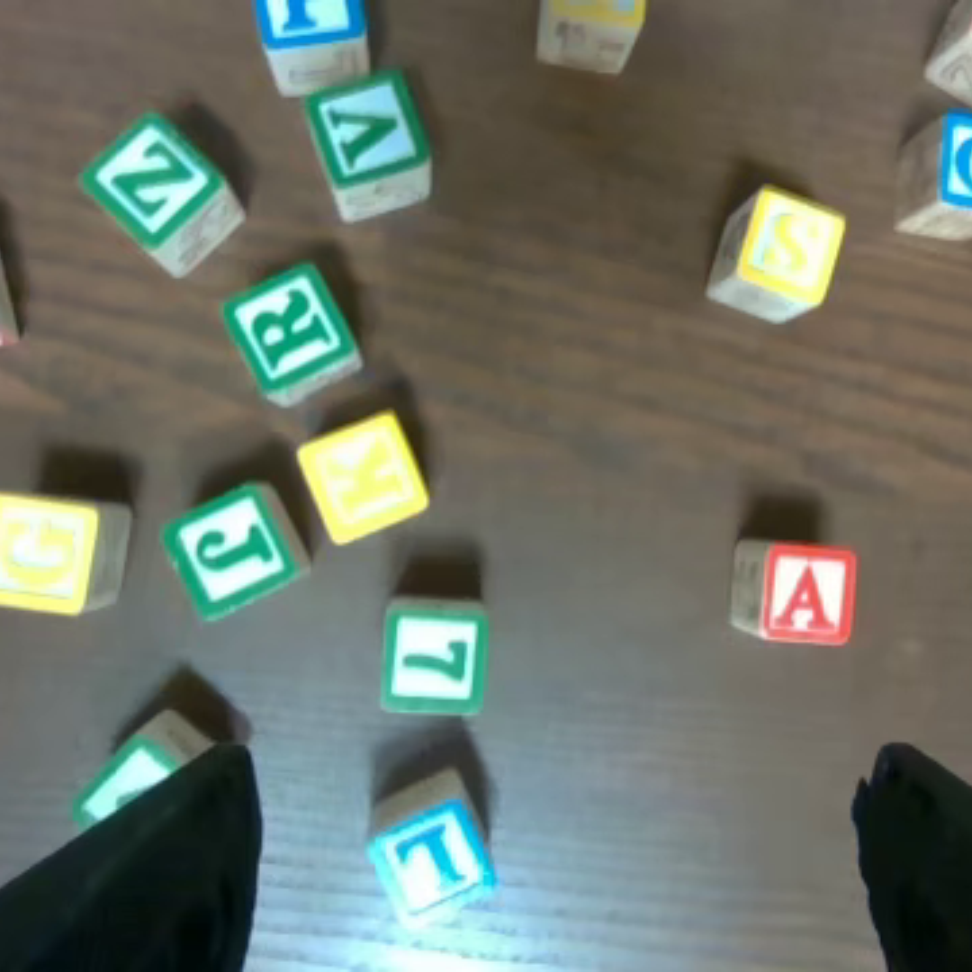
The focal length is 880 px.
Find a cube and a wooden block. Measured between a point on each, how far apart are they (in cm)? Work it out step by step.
Cube: at (155, 184), depth ≈ 24.5 cm
Wooden block: at (365, 122), depth ≈ 25.4 cm
Offset across the image ≈ 6.1 cm
Depth offset = 25.4 - 24.5 = 0.9 cm
Total distance = √(offset across the image² + depth offset²) = √(6.1² + 0.9²) = 6.2 cm
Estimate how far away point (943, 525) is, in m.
0.311
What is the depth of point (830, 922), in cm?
30.3
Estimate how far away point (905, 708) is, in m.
0.308
